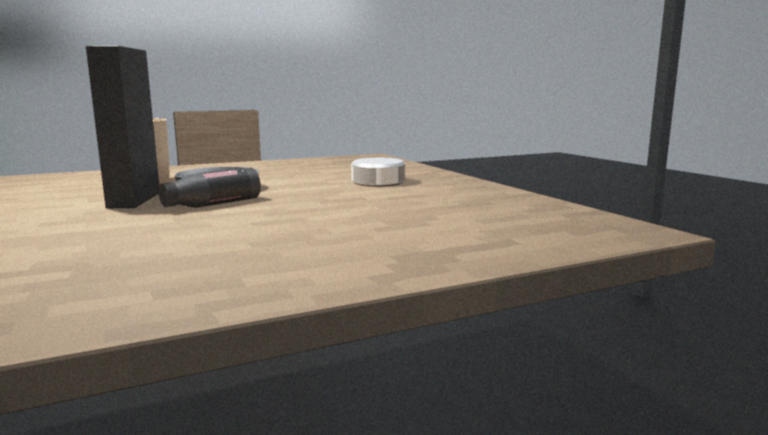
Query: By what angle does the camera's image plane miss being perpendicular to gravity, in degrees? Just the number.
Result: 76
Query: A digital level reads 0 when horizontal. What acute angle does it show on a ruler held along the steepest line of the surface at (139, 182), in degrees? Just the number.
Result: 90
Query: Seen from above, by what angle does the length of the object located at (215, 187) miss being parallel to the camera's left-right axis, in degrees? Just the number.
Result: 44
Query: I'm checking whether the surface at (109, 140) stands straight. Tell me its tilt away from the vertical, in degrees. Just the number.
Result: 0
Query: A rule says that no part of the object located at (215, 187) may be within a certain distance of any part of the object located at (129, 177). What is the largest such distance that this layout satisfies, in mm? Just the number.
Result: 40
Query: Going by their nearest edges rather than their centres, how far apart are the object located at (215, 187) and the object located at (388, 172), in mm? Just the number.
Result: 168
